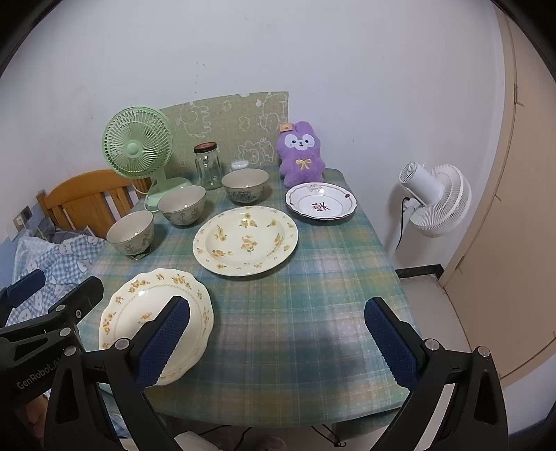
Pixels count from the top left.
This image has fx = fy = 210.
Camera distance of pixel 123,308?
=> Seen from the camera, pixel 123,308 lies at a depth of 29.5 centimeters.
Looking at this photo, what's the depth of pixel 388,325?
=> Relative to the camera, pixel 388,325 sits at a depth of 8.0 centimeters.
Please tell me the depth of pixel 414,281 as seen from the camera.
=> The camera is separated from pixel 414,281 by 117.2 centimeters.
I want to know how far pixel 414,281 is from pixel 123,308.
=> Pixel 414,281 and pixel 123,308 are 147.1 centimeters apart.
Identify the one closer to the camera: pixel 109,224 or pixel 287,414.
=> Of pixel 109,224 and pixel 287,414, the shallower in depth is pixel 287,414.
